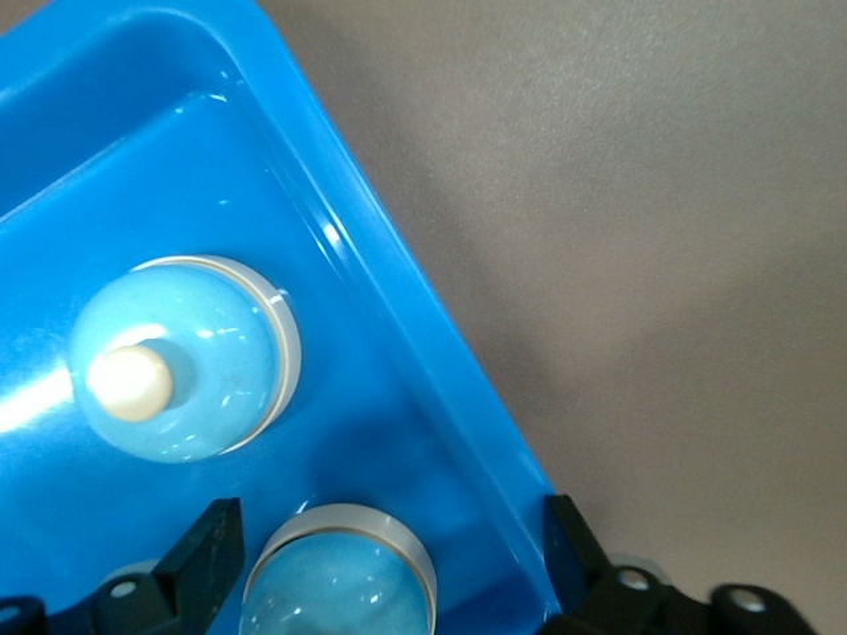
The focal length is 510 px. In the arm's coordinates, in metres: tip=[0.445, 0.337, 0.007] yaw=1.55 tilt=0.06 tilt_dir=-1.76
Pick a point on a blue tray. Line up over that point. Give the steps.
Blue tray: at (166, 131)
Going straight down, the gripper lands at: (396, 490)
Error right in the picture ≈ -0.070 m
Error up in the picture ≈ 0.121 m
Picture right, in the arm's axes = (cos(yaw), sin(yaw)) = (cos(1.55), sin(1.55)) = (0.021, 1.000)
Picture up, in the arm's axes = (-sin(yaw), cos(yaw)) = (-1.000, 0.021)
Move = error right × picture right + error up × picture up = -0.070 × (0.021, 1.000) + 0.121 × (-1.000, 0.021) = (-0.122, -0.067) m
New position = tip + move = (0.445, 0.337) + (-0.122, -0.067) = (0.323, 0.270) m
Distance to move = √((-0.122)² + (-0.067)²) = 0.139 m
Already lined up (within 0.02 m)? 0.139 ≥ 0.02, so no
